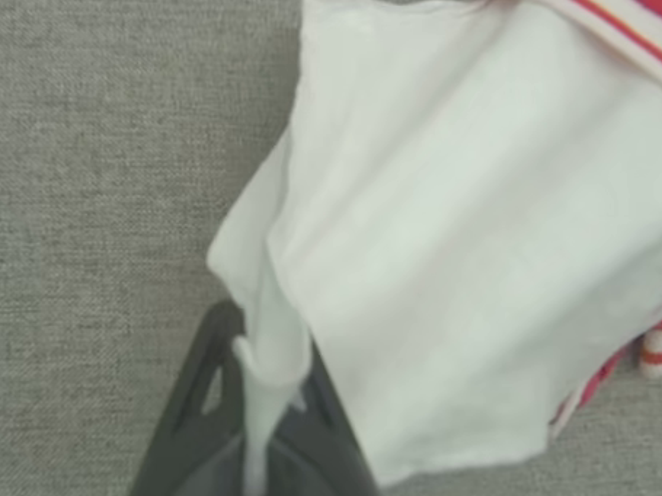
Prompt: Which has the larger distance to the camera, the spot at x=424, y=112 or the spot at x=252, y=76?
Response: spot at x=252, y=76

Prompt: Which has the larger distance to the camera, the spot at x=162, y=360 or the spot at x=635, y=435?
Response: spot at x=635, y=435

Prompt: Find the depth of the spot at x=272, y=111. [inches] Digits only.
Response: 7.1

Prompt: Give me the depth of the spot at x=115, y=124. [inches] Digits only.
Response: 6.6

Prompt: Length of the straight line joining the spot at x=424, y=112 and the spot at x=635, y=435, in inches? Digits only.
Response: 4.1

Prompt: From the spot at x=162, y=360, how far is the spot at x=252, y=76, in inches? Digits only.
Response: 3.0

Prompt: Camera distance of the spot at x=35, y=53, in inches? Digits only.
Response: 6.6

